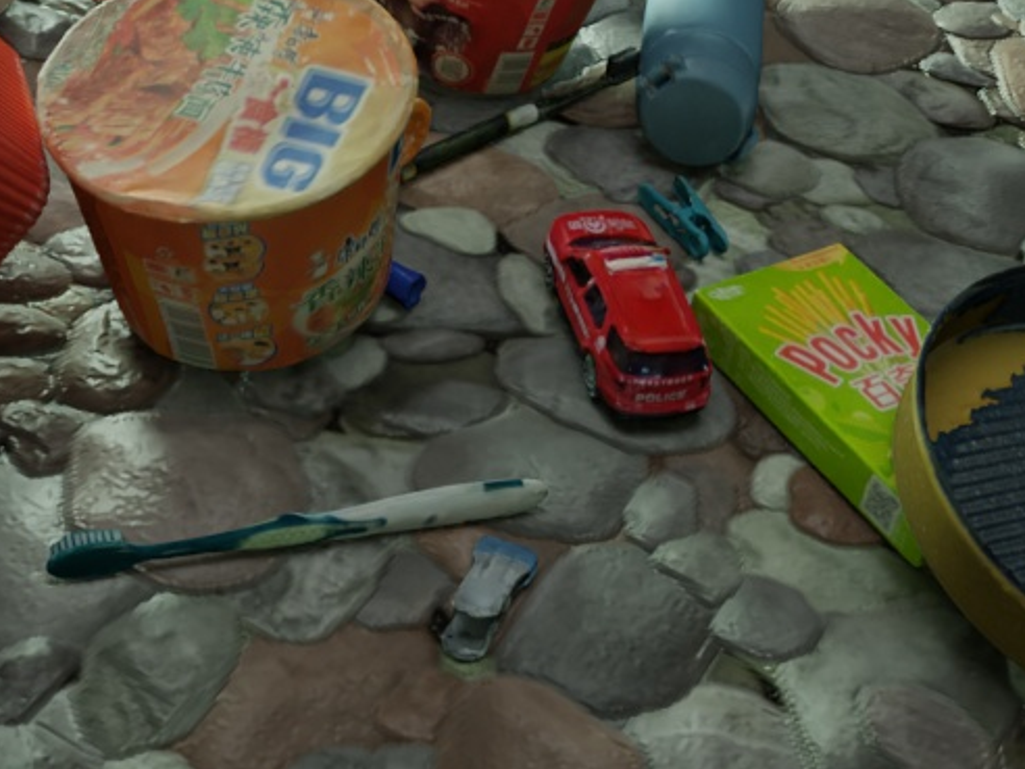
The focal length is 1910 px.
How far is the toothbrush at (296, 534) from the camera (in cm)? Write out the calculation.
Edge pixels: (46, 560), (547, 496)
True span parallel to the image plane ≈ 19.0 cm
Apparent span = √((547 − 46)² + (560 − 496)²) = 505 px
Distance from the camera = focal length × true span / apparent span = 1910 × 19.0 / 505 = 71.9 cm
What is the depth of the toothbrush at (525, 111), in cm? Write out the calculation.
Edge pixels: (405, 170), (640, 58)
True span parallel to the image plane ≈ 13.0 cm
Apparent span = √((640 − 405)² + (170 − 58)²) = 260 px
Distance from the camera = focal length × true span / apparent span = 1910 × 13.0 / 260 = 95.5 cm
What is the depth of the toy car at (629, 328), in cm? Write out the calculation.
Edge pixels: (587, 209), (665, 419)
True span parallel to the image plane ≈ 9.7 cm
Apparent span = √((665 − 587)² + (419 − 209)²) = 224 px
Distance from the camera = focal length × true span / apparent span = 1910 × 9.7 / 224 = 82.7 cm
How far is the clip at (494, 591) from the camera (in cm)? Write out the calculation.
Edge pixels: (513, 542), (458, 663)
True span parallel to the image plane ≈ 4.9 cm
Apparent span = √((513 − 458)² + (663 − 542)²) = 133 px
Distance from the camera = focal length × true span / apparent span = 1910 × 4.9 / 133 = 70.4 cm
